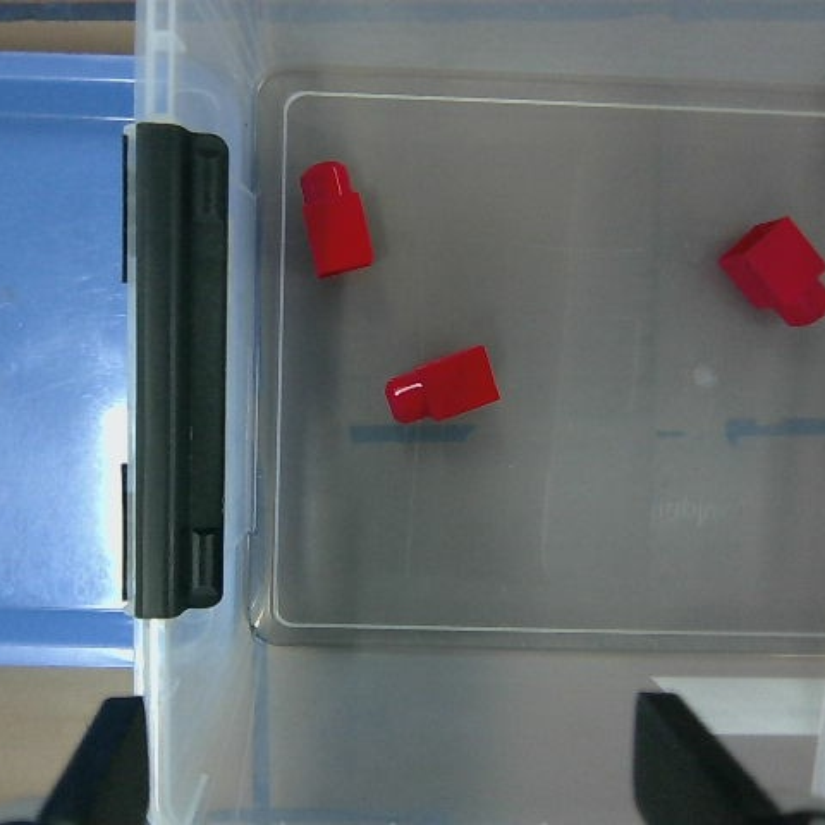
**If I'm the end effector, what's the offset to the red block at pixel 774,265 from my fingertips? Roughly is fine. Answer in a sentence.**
Seen from the gripper's frame, the fingertips reach the red block at pixel 774,265 by moving 23 cm to the right, 11 cm up and 28 cm forward.

